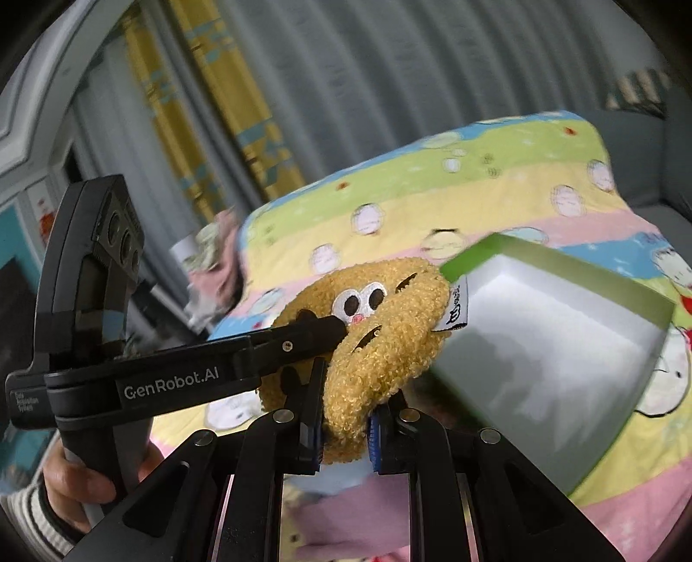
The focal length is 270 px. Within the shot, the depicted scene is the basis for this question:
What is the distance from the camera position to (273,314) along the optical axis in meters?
0.572

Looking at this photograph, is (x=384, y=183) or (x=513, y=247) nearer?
(x=513, y=247)

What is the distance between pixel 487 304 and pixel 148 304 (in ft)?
4.850

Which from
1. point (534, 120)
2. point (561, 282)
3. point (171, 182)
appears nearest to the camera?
point (561, 282)

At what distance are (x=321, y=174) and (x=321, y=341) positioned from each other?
0.966 metres

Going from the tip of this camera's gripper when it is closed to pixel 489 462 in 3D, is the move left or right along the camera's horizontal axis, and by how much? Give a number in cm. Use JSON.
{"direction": "right", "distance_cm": 4.0}

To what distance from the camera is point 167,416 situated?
403 millimetres

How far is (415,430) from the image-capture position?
7.4 centimetres

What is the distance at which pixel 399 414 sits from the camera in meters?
0.084

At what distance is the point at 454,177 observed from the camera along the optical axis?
19.07 inches

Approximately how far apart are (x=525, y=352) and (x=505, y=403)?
0.217 feet

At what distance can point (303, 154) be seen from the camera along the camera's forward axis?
93.3 cm

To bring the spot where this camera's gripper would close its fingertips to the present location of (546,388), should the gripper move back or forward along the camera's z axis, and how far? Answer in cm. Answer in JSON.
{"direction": "forward", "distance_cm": 5.5}

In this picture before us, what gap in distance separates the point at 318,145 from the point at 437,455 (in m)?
1.044

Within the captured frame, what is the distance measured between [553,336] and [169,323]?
1.548 metres

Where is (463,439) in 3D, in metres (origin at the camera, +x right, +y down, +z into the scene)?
(0.039, 0.046, 0.071)

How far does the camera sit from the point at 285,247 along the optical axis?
0.672 metres

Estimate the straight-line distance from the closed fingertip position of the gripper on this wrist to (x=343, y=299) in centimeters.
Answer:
4.5

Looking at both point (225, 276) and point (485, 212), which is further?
point (225, 276)

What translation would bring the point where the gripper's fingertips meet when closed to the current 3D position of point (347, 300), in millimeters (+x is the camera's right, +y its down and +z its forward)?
(2, -34, 27)

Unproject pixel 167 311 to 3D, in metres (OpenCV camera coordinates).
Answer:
(-0.950, 0.083, 1.218)

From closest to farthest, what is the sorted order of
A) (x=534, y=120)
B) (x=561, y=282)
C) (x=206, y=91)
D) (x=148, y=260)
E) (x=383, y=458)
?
(x=383, y=458) → (x=561, y=282) → (x=534, y=120) → (x=206, y=91) → (x=148, y=260)

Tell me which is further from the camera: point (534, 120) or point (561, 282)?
point (534, 120)

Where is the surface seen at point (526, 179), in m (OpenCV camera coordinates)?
(0.368, -0.236, 0.406)

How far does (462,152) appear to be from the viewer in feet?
1.550

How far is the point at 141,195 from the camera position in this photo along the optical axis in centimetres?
114.3
